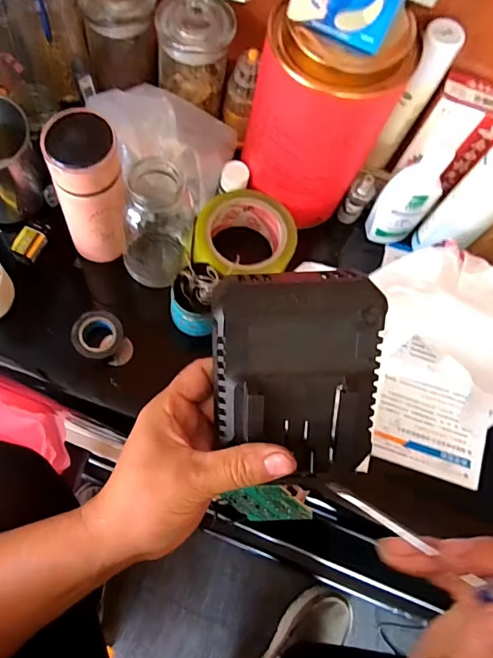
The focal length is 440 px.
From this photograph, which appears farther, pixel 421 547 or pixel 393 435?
pixel 393 435

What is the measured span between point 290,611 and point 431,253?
0.615 m

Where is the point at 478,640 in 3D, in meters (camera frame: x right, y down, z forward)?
(0.089, 0.122, 0.170)

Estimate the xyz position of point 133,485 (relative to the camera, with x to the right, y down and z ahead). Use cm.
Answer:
(-6.6, 9.2, 23.8)

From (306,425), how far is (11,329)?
64.7cm

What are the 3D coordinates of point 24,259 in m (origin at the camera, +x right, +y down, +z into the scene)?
(-0.242, -0.073, 0.458)

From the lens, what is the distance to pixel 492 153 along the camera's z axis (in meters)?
0.456

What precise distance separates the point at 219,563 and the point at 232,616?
90 mm

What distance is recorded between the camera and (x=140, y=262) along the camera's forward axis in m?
0.463

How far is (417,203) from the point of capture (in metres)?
0.502

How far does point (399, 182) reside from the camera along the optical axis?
502 millimetres

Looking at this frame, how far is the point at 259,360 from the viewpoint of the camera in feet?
0.809

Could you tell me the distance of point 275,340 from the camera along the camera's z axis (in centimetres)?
24.7

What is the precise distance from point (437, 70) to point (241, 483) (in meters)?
0.424

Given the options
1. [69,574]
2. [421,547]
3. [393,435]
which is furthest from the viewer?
[393,435]

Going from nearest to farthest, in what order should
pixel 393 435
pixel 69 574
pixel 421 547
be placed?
1. pixel 421 547
2. pixel 69 574
3. pixel 393 435

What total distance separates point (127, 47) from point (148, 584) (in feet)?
2.562

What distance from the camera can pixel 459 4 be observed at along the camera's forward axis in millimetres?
452

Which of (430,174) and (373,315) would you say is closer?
(373,315)

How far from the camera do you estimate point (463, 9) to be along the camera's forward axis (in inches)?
17.84

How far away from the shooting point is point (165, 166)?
402mm

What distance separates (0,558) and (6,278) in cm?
29.0

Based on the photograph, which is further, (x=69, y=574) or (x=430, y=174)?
(x=430, y=174)
